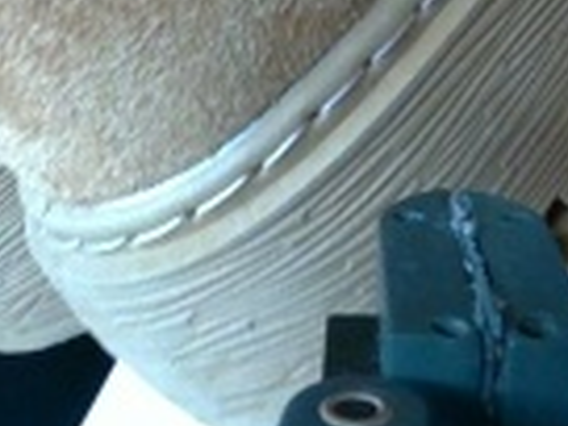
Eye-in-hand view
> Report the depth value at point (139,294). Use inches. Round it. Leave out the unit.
5
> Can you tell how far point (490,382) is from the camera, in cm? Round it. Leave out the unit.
8
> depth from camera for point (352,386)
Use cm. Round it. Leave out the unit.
7
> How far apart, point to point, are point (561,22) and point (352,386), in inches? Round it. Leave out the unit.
3
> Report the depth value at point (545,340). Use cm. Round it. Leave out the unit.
8
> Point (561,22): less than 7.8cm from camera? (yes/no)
No
